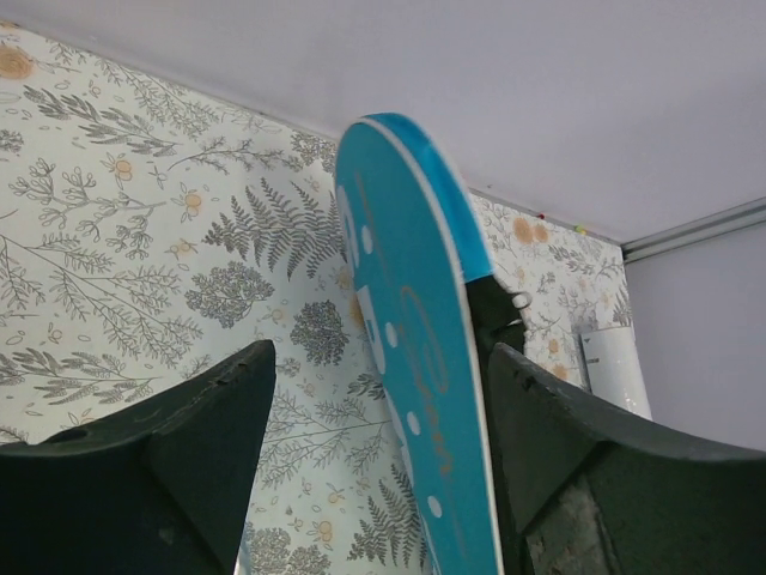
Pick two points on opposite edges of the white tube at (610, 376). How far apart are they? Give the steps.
Real size ~ 6.4 cm
Edge pixels: (591, 381), (641, 370)
Size in pixels = sqrt((641 - 591)**2 + (381 - 370)**2) = 51 px
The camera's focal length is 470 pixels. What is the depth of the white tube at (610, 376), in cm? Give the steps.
Depth = focal length * real size / size in pixels = 470 * 6.4 / 51 = 59.0 cm
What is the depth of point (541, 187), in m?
0.63
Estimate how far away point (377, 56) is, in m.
0.40
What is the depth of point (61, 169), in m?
0.35
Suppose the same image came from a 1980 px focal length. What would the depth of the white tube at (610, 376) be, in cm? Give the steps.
Depth = focal length * real size / size in pixels = 1980 * 6.4 / 51 = 248.5 cm
